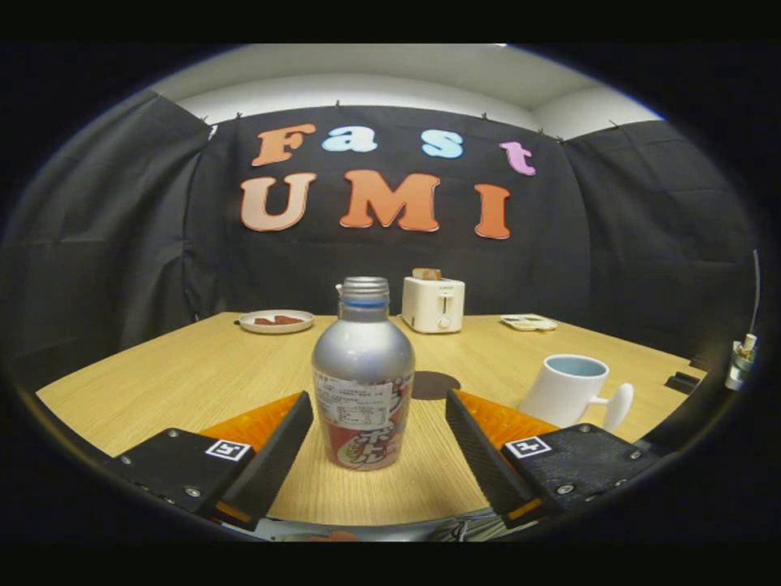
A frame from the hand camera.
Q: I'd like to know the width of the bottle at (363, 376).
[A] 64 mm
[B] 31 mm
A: A
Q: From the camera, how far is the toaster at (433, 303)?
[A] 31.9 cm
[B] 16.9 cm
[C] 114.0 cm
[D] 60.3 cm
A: D
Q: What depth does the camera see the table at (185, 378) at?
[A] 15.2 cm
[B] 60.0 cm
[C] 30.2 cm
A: C
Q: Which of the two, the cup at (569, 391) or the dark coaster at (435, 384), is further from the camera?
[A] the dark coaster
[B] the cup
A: A
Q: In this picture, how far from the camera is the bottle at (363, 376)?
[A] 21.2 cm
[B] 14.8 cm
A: B
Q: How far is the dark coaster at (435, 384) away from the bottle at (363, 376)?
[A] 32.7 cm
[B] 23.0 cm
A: B
